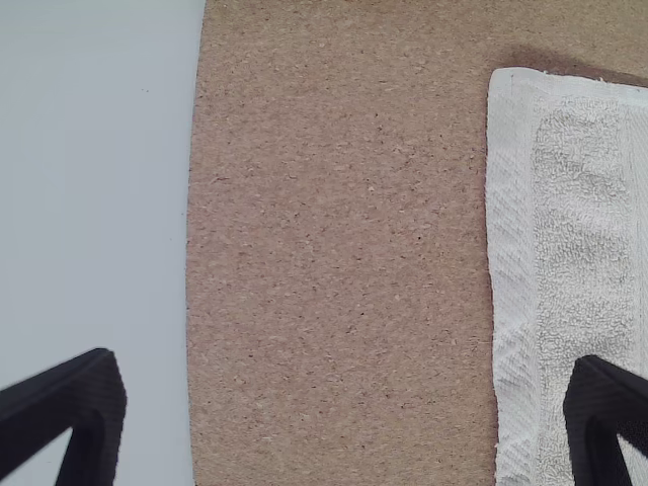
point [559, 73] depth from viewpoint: 0.199 metres
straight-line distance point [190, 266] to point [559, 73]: 0.161 metres
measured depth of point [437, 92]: 0.197 metres
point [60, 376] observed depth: 0.074 metres
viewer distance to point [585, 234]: 0.198 metres
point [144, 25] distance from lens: 0.195 metres
